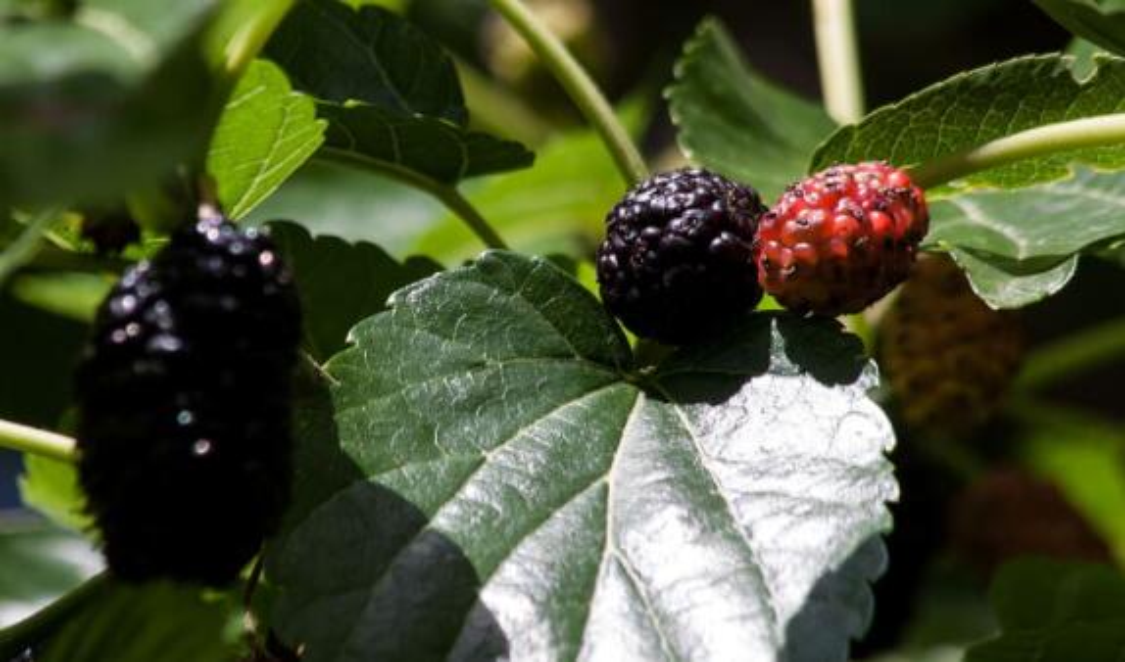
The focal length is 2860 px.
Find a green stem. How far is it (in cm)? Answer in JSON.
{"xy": [426, 187], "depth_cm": 26.1}
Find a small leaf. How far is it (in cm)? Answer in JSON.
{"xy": [418, 143], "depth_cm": 25.3}
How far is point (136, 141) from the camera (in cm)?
17.3
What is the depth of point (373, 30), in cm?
26.0
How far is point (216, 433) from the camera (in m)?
0.197
